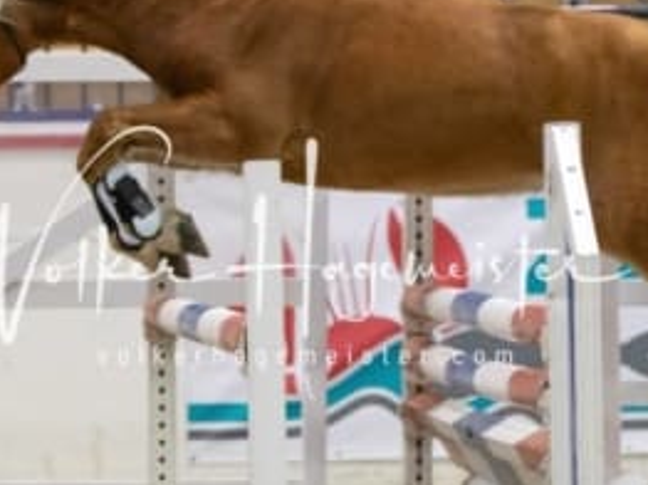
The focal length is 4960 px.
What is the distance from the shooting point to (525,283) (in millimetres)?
15453

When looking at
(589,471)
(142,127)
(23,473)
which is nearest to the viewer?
(589,471)

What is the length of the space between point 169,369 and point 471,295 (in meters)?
1.76

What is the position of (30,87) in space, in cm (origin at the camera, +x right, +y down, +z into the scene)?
(-103, -54, 1737)

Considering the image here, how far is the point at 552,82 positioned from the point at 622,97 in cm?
22

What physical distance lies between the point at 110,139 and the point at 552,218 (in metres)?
2.05

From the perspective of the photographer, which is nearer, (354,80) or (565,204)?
(565,204)

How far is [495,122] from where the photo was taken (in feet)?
40.7

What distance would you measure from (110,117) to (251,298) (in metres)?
1.88

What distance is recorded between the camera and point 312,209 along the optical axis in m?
13.2

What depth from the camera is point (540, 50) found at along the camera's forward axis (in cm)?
1245

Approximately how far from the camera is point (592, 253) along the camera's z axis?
31.2 feet

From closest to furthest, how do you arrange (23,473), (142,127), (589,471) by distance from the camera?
(589,471), (142,127), (23,473)

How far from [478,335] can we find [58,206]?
1.53 metres

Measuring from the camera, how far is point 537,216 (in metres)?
16.2

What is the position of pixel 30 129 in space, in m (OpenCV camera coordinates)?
(-0.96, -0.37, 16.23)

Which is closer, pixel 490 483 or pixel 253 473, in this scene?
pixel 253 473

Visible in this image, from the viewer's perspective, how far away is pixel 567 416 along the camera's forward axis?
9.66m

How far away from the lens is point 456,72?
12.3 metres

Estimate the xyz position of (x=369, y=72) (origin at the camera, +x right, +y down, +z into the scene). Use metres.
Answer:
(0.11, -0.42, 12.29)

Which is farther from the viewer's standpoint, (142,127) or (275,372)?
(142,127)

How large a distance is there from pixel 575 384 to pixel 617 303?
1.79 meters

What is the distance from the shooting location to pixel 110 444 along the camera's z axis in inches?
637
